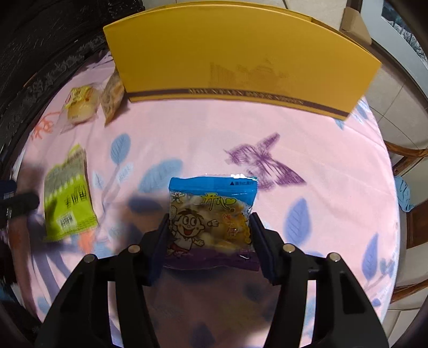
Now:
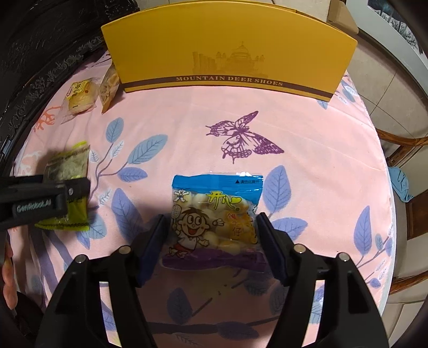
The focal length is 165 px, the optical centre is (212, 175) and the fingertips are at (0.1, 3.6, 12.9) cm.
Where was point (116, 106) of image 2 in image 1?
[121, 119]
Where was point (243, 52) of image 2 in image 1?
[267, 66]
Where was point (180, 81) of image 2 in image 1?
[193, 93]
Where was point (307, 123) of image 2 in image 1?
[325, 146]
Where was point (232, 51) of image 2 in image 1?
[255, 65]
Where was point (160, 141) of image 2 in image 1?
[174, 167]
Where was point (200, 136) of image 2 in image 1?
[218, 162]
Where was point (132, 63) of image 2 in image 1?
[138, 71]
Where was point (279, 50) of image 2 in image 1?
[306, 67]
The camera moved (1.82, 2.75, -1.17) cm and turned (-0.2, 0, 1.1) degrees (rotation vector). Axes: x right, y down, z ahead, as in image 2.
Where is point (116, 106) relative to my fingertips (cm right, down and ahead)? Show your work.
Match in image 1: (121, 119)
Lens distortion: too large to triangulate
Estimated depth: about 19.5 cm
Right of the camera: about -13.9 cm
Down from the camera: about -10.0 cm
From the fingertips = (right, down, depth) - fingertips = (-13.9, -10.0, 19.5) - (0.1, 3.6, 12.9) = (-14.0, -13.6, 6.6) cm
Between the fingers? no
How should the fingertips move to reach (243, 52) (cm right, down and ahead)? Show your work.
Match in image 1: (267, 66)
Lens distortion: too large to triangulate
Estimated depth: about 15.0 cm
Right of the camera: about 3.7 cm
Down from the camera: about -14.4 cm
From the fingertips = (right, down, depth) - fingertips = (3.7, -14.4, 15.0) - (0.1, 3.6, 12.9) = (3.6, -18.0, 2.1) cm
Between the fingers? no
